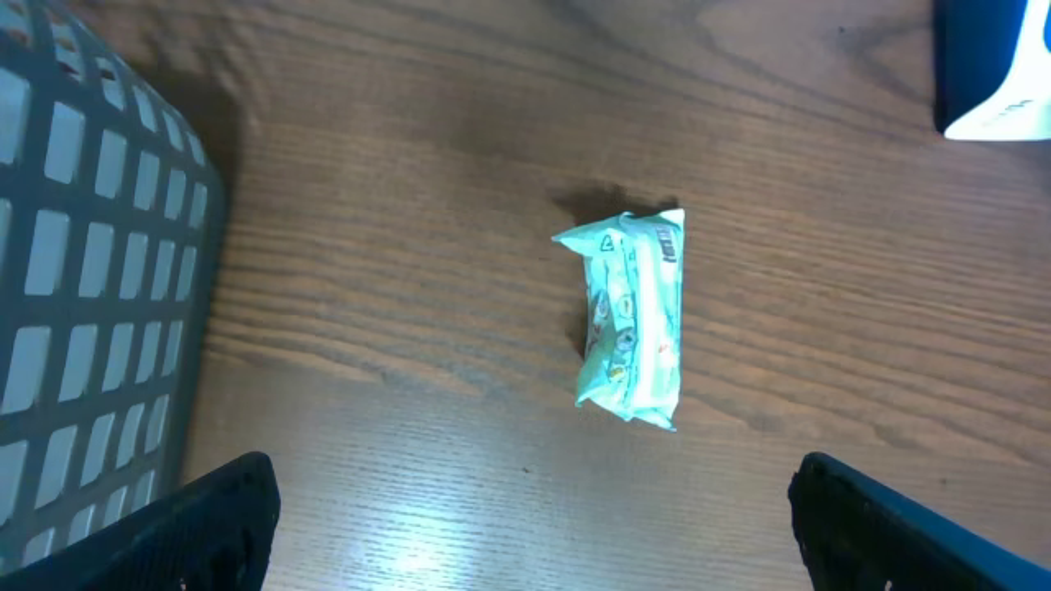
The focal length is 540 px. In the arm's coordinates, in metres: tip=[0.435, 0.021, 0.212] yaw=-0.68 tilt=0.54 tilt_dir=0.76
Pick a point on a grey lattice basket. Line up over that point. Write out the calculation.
Grey lattice basket: at (110, 189)
Spot straight below the gripper: (497, 384)
Error right in the image ~ -0.142 m
Error up in the image ~ 0.079 m
Image right, in the arm's axes = (cos(yaw), sin(yaw)) = (cos(-0.68), sin(-0.68)) = (0.778, -0.629)
Image up, in the arm's axes = (-sin(yaw), cos(yaw)) = (0.629, 0.778)
Move = error right * image right + error up * image up = -0.142 * (0.778, -0.629) + 0.079 * (0.629, 0.778) = (-0.061, 0.151) m
Goal = tip + move = (0.435, 0.021) + (-0.061, 0.151) = (0.374, 0.172) m
Distance to move = sqrt((-0.061)**2 + 0.151**2) = 0.163 m
Lined up before the move (within 0.02 m)? 0.163 >= 0.02, so no
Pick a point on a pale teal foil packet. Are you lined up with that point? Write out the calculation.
Pale teal foil packet: at (629, 247)
Spot straight below the gripper: (497, 384)
Error right in the image ~ 0.068 m
Error up in the image ~ 0.076 m
Image right, in the arm's axes = (cos(yaw), sin(yaw)) = (cos(-0.68), sin(-0.68)) = (0.778, -0.629)
Image up, in the arm's axes = (-sin(yaw), cos(yaw)) = (0.629, 0.778)
Move = error right * image right + error up * image up = 0.068 * (0.778, -0.629) + 0.076 * (0.629, 0.778) = (0.101, 0.016) m
Goal = tip + move = (0.435, 0.021) + (0.101, 0.016) = (0.536, 0.037) m
Distance to move = sqrt(0.101**2 + 0.016**2) = 0.102 m
Lined up (within 0.02 m)? 0.102 >= 0.02, so no
